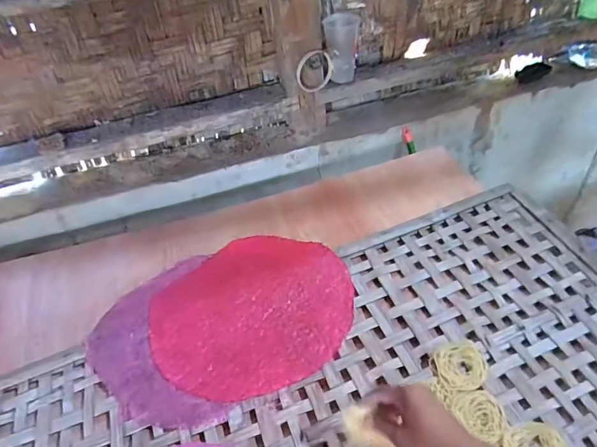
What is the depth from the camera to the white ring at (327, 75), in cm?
98.3
